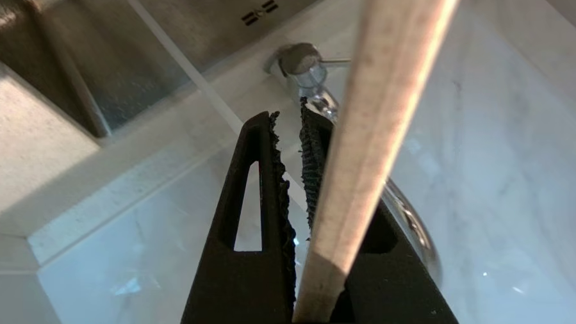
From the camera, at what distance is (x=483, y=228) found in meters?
0.55

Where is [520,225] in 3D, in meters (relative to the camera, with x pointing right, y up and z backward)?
(0.289, -0.079, -0.548)

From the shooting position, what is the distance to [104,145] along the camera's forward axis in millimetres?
458

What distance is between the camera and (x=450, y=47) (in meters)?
0.60

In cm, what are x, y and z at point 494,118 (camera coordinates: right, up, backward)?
(27.7, 5.9, -58.2)

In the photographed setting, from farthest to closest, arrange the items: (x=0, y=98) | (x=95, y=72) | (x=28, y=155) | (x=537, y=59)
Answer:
(x=537, y=59), (x=95, y=72), (x=28, y=155), (x=0, y=98)

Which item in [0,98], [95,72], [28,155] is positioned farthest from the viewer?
[95,72]

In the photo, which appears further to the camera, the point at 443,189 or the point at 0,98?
the point at 443,189

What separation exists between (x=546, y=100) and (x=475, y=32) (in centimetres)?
13.2

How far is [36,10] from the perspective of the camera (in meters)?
0.47

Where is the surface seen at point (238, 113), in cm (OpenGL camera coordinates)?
(-7.1, 6.8, -56.9)

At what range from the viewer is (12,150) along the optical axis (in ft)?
1.14

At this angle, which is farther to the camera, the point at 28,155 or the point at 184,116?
the point at 184,116

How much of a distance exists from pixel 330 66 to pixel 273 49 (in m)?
0.08

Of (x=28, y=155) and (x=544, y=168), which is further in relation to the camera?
(x=544, y=168)

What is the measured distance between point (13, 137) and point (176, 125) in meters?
0.22

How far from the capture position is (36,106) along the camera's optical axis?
32.1cm

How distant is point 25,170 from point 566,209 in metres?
0.64

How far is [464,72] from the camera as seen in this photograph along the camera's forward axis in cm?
59.8

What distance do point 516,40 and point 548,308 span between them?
0.36 meters

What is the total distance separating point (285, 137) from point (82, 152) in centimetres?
25.1

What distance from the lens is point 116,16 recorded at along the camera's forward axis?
0.49m

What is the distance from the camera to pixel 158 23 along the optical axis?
499 millimetres
